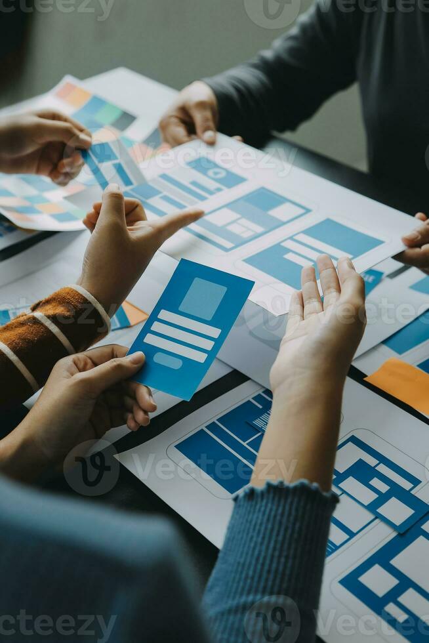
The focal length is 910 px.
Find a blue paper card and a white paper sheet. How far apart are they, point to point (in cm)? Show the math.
Blue paper card: pixel (189, 327), depth: about 97.3 cm
White paper sheet: pixel (266, 216), depth: about 113.2 cm
Gap across the image: about 16.6 cm
Depth gap = 113.2 - 97.3 = 15.9 cm
Distance = sqrt(gap across the image^2 + depth gap^2) = sqrt(16.6^2 + 15.9^2) = 23.0 cm
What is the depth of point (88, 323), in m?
0.994
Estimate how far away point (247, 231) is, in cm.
110.3
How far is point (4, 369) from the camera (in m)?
0.935
